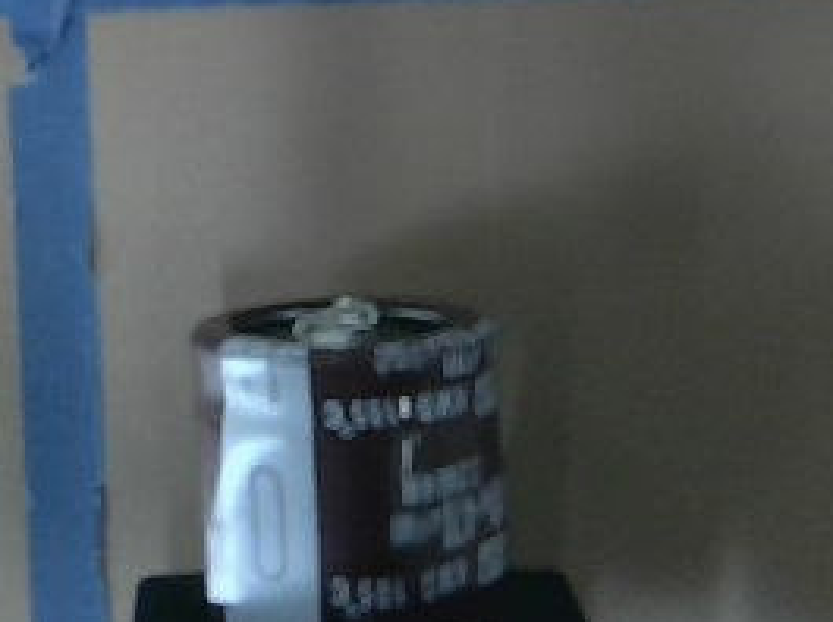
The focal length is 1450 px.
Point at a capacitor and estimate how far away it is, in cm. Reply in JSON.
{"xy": [356, 513], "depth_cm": 13.1}
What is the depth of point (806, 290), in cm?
15.2
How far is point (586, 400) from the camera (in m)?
0.16
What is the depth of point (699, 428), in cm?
15.5
